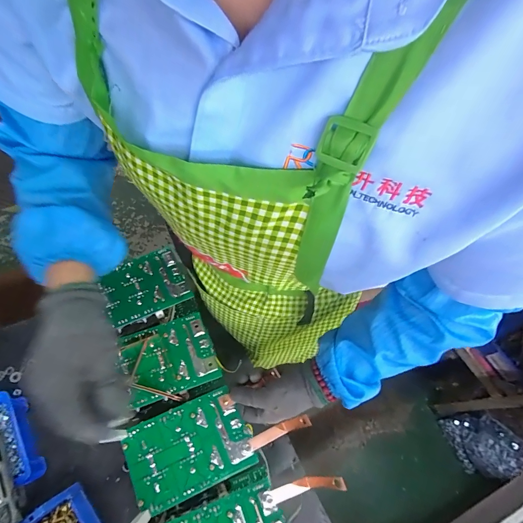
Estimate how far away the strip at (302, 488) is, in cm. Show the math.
Endpoints: (264, 495), (343, 479)
Actual size ~ 10.7 cm
Size in pixels = sqrt((343 - 264)**2 + (495 - 479)**2) = 81 px
Focal length ~ 300 px
Depth = focal length * actual size / size in pixels = 300 * 10.7 / 81 = 39.6 cm
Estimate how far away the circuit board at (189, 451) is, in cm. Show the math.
Endpoints: (133, 489), (252, 430)
Actual size ~ 18.4 cm
Size in pixels = sqrt((252 - 133)**2 + (489 - 430)**2) = 133 px
Depth = focal length * actual size / size in pixels = 300 * 18.4 / 133 = 41.5 cm
